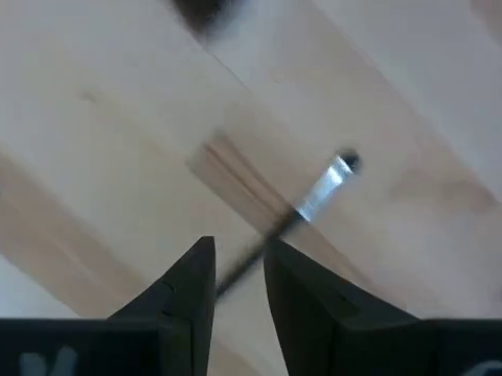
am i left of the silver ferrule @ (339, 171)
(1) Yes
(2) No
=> (1) Yes
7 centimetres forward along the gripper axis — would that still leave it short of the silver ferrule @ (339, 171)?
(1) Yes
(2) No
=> (2) No
